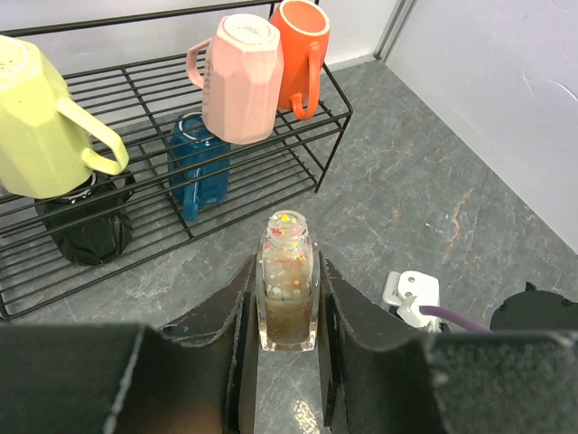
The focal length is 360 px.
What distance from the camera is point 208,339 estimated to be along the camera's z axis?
0.221 ft

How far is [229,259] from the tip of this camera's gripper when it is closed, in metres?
0.341

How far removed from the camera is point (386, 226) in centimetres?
56.7

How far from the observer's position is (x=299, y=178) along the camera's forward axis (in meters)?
0.576

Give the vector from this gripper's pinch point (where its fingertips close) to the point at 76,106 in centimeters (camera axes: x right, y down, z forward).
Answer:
(-17.1, -10.8, 12.9)

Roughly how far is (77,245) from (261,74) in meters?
0.274

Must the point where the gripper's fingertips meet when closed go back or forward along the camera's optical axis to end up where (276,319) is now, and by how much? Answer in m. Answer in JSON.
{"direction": "back", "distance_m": 0.036}

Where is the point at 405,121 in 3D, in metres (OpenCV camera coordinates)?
(0.227, -0.197, 0.718)

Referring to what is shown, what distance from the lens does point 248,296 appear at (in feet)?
0.337

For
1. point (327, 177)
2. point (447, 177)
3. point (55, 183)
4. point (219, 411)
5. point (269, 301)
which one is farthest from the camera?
point (447, 177)

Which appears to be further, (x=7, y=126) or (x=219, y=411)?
(x=7, y=126)

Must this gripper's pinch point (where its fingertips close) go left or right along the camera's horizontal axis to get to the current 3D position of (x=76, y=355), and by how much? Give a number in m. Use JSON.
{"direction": "left", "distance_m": 0.018}

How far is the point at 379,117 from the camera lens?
27.80 inches

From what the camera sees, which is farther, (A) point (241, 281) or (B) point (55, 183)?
(B) point (55, 183)

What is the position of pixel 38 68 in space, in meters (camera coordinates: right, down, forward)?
(-0.182, -0.107, 0.249)

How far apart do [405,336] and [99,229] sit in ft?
1.282

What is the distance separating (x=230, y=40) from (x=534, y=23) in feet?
1.867

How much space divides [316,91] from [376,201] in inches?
9.85

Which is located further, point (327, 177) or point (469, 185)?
point (469, 185)

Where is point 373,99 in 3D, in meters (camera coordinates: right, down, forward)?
(0.164, -0.245, 0.730)

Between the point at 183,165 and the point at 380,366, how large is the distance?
405 millimetres

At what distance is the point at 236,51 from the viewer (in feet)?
1.044

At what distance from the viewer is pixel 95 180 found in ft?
1.155

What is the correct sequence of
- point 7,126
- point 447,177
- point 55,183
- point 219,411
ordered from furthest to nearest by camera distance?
point 447,177 > point 55,183 > point 7,126 > point 219,411

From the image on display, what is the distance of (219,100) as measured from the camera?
35.8 cm

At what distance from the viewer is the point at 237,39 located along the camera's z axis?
0.317 m

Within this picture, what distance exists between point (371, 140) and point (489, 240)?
27.0 cm
